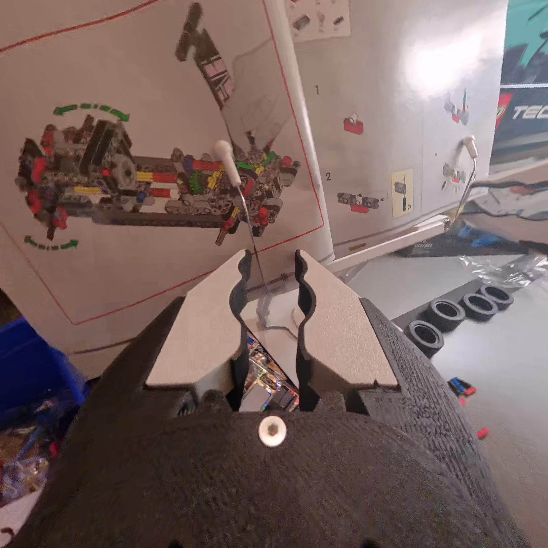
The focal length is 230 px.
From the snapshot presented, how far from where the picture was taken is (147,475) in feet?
0.143

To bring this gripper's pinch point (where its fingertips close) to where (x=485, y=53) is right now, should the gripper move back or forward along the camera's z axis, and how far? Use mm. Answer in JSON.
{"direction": "forward", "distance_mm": 53}

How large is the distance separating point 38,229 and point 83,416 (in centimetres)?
9.3

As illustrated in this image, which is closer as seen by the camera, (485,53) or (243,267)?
(243,267)

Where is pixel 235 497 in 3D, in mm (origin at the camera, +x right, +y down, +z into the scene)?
(-7, 40, 41)

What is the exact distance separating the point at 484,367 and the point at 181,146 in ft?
1.287

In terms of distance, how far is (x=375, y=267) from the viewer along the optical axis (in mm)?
432

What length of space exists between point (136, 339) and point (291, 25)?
0.583 ft

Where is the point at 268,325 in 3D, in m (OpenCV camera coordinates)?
(-0.007, 0.073, 0.324)

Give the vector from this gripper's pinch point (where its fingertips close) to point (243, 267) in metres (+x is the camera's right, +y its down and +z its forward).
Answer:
(-0.016, 0.011, -0.034)

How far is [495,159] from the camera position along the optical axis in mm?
332

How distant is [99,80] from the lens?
94mm

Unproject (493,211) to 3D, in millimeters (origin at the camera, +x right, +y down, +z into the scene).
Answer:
(366, -105, 383)

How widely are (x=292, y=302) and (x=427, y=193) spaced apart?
22.0 cm

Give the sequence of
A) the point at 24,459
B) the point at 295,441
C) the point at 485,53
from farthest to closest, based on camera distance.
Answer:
the point at 485,53 → the point at 24,459 → the point at 295,441

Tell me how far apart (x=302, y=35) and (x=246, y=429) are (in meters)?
0.191

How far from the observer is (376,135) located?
0.173 metres

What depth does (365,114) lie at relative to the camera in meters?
0.165

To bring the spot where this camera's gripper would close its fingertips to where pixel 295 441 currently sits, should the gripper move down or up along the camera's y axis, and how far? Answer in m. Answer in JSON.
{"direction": "down", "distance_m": 0.050}

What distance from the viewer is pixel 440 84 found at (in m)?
0.191

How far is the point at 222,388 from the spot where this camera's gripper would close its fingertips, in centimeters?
9.8

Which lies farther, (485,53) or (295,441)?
(485,53)

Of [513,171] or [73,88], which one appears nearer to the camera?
[73,88]

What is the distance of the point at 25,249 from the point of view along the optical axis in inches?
4.12

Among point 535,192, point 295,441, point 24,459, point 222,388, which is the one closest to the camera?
point 295,441

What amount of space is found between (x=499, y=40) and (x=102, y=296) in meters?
0.382

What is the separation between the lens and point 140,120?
0.103 meters
